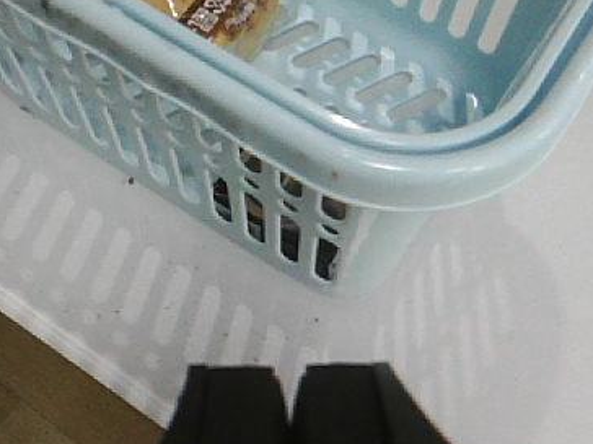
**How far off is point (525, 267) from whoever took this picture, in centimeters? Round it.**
Roughly 42 centimeters from the viewpoint.

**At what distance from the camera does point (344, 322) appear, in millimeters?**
Maybe 405 millimeters.

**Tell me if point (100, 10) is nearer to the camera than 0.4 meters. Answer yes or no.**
Yes

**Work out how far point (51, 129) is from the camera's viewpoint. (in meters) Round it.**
That's 0.45 meters.

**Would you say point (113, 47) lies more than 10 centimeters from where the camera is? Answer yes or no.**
Yes

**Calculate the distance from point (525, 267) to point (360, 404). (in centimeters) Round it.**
Just about 34 centimeters.

